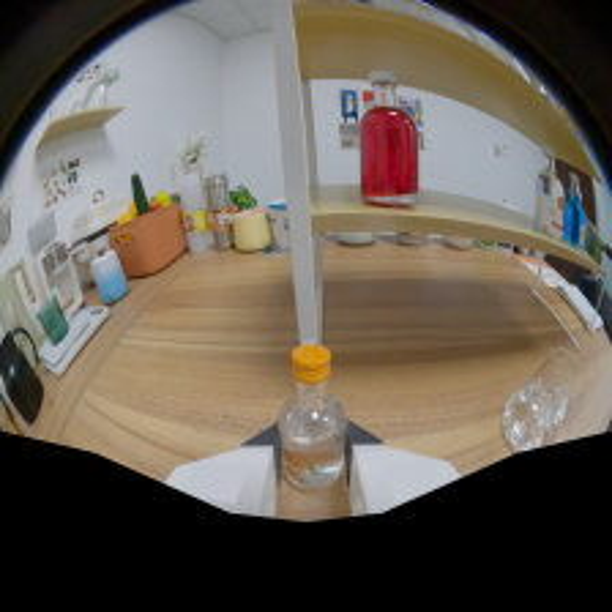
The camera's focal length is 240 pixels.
The distance from the camera to the orange pot @ <148, 236> is 44 centimetres.
The distance from the camera to the yellow cup @ <249, 230> is 52 centimetres.
The distance from the camera to the wooden shelf @ <438, 219> is 11 centimetres.
The distance from the camera to the wooden counter @ <206, 370> is 24 centimetres.
The distance from the camera to the white upright post @ <304, 206> is 11 centimetres.
The distance from the camera to the orange cap @ <312, 364> is 9 centimetres.
Relative to the camera, the blue cup @ <110, 277> sits at a depth of 38 centimetres.
